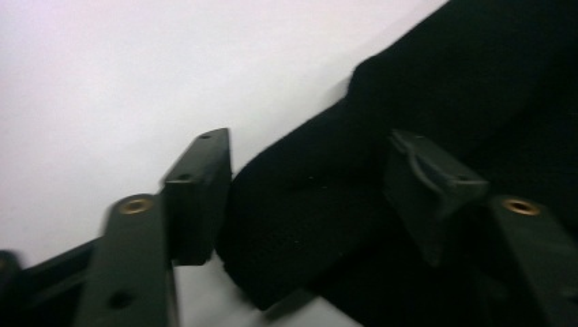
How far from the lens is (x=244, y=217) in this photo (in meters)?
0.09

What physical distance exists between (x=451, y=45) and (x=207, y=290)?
0.14 metres

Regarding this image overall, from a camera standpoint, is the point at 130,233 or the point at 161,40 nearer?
the point at 130,233

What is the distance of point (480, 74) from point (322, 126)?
0.236ft

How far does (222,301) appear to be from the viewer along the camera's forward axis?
0.345 feet

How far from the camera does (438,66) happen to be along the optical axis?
124 millimetres

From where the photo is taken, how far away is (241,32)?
15.0cm

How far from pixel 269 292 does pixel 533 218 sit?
0.07m

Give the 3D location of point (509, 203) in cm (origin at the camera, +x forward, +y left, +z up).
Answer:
(6.9, -5.2, -1.0)

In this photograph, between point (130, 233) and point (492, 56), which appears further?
point (492, 56)

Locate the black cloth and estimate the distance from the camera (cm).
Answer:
[307,239], 9.1 cm

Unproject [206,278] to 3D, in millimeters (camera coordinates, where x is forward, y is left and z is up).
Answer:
(107, 30, -42)

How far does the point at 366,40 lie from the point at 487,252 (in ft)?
0.39

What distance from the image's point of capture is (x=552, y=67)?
0.417 feet

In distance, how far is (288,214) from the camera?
9.4cm

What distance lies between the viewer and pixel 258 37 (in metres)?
0.15

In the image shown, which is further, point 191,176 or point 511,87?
point 511,87

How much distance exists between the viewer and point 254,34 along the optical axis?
15.0 centimetres
